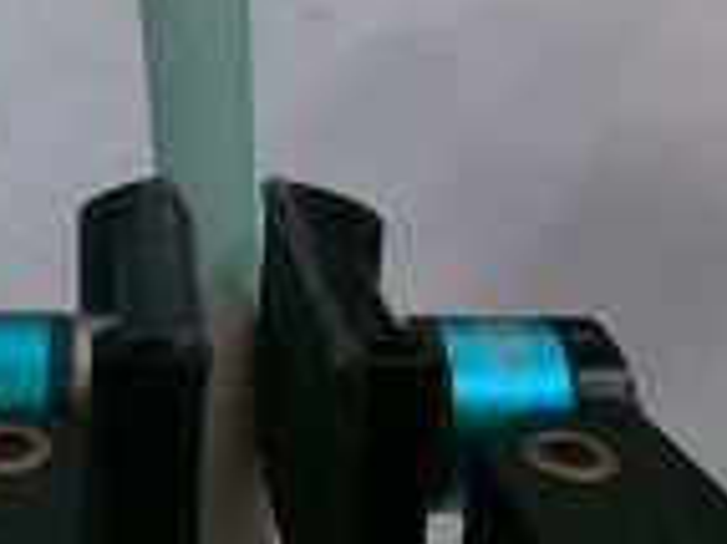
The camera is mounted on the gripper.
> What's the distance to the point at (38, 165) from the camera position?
284 millimetres
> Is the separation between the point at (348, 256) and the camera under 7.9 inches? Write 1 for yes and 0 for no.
1
